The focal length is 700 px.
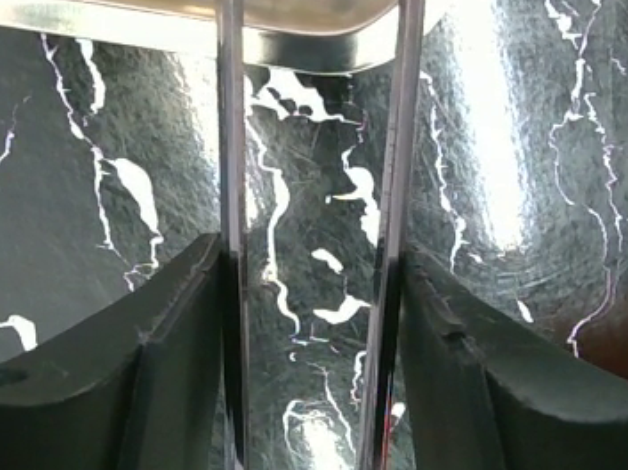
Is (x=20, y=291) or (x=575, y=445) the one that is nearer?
(x=575, y=445)

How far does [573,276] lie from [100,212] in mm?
155

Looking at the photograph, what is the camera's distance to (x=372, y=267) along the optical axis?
0.754ft

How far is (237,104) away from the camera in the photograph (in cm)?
20.0

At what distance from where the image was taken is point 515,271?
0.750ft

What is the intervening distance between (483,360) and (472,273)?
0.486 ft

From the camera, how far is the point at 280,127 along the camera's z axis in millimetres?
206

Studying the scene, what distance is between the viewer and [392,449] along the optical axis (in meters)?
0.267

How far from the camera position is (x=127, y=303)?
0.340ft

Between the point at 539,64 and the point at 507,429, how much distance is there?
152mm

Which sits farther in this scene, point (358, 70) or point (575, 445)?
point (358, 70)

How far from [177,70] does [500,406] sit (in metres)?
0.154

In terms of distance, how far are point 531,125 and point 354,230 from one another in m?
0.063

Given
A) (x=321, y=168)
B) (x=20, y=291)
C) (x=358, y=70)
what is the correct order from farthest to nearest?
(x=20, y=291)
(x=321, y=168)
(x=358, y=70)

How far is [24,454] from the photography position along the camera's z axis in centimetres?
5.1

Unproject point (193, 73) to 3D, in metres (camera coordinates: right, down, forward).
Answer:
(-0.035, -0.047, 0.198)

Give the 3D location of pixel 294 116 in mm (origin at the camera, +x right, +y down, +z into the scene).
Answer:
(-6, -35, 204)

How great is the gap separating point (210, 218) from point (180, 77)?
1.83 inches

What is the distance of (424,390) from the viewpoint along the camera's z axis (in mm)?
115

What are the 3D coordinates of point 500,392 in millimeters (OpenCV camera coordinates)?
(19, 16, 72)

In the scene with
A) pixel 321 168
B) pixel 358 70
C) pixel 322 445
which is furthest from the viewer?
pixel 322 445

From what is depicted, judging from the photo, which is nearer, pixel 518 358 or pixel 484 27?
pixel 518 358

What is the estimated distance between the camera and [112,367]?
79 millimetres
